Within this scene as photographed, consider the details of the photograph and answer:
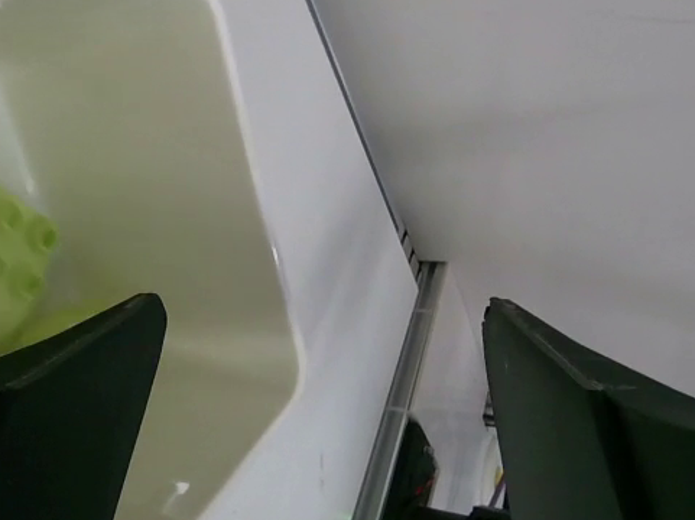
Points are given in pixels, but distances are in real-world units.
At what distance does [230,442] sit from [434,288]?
1.566 ft

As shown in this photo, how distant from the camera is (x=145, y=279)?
8.21 inches

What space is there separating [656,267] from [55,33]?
56.0 centimetres

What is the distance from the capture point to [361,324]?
0.463 metres

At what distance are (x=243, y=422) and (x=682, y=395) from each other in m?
0.135

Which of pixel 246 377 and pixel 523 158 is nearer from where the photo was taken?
pixel 246 377

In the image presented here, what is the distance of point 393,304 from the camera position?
0.527 metres

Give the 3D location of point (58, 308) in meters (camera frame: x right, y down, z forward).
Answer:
(-0.108, 0.018, 0.210)

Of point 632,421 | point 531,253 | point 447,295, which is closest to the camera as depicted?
point 632,421

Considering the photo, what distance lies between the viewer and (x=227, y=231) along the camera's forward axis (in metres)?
0.188

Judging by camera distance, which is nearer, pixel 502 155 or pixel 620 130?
pixel 620 130

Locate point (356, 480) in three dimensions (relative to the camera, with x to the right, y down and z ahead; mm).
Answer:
(7, 175, 456)

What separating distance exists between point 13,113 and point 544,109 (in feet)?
1.297

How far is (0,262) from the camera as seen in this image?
0.171 meters

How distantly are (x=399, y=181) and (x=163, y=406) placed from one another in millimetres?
411

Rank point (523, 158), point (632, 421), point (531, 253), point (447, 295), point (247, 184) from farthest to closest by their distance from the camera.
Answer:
point (447, 295)
point (531, 253)
point (523, 158)
point (247, 184)
point (632, 421)

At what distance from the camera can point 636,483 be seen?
74 mm

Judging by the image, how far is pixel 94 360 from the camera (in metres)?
0.106

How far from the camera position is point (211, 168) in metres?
0.179

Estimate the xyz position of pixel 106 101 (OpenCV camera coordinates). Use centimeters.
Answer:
(-7.8, -5.1, 18.0)

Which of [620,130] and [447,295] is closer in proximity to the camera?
[620,130]

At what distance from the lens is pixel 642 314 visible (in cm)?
61.6

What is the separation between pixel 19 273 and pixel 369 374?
339 mm
